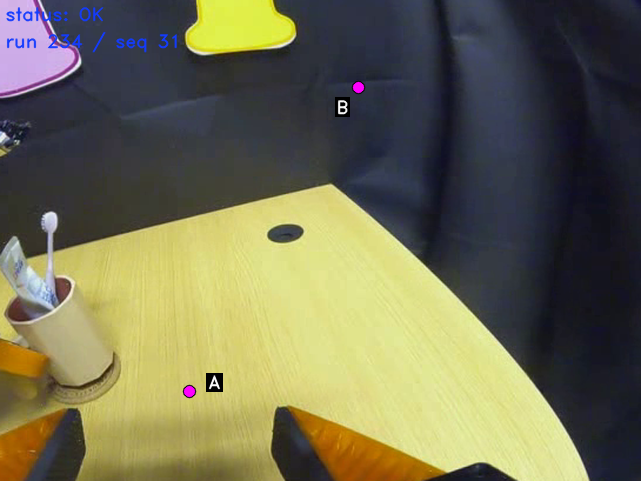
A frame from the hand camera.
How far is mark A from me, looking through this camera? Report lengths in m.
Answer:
0.307
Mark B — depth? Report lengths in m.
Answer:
0.592
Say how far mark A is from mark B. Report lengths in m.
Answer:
0.558
